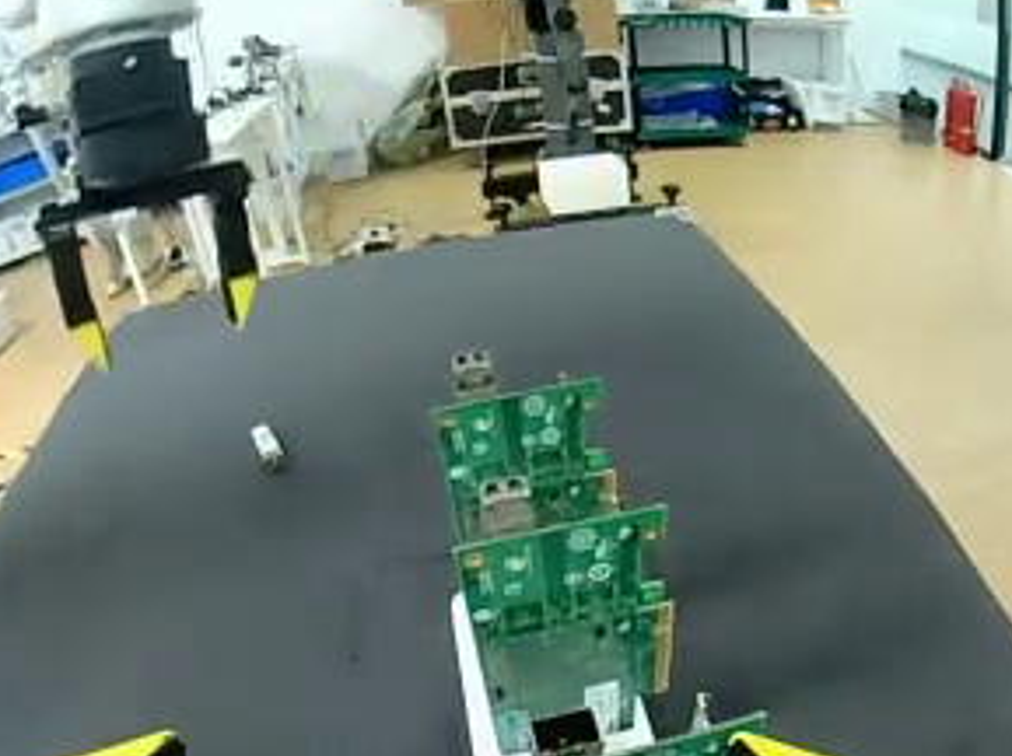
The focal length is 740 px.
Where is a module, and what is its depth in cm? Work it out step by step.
Pixel: (572, 614)
Edge pixels: (481, 658), (670, 620)
Size in the image = sqrt((670 - 481)^2 + (658 - 620)^2) = 193 px
Physical size ≈ 6.6 cm
Depth = focal length * physical size / size in the image = 740 * 6.6 / 193 = 25.3 cm
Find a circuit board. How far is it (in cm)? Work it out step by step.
Pixel: (509, 432)
Edge pixels: (445, 475), (592, 447)
Size in the image = sqrt((592 - 445)^2 + (475 - 447)^2) = 150 px
Physical size ≈ 5.9 cm
Depth = focal length * physical size / size in the image = 740 * 5.9 / 150 = 29.1 cm
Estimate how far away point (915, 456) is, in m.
1.475
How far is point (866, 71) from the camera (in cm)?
363.1
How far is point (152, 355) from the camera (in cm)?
70.5
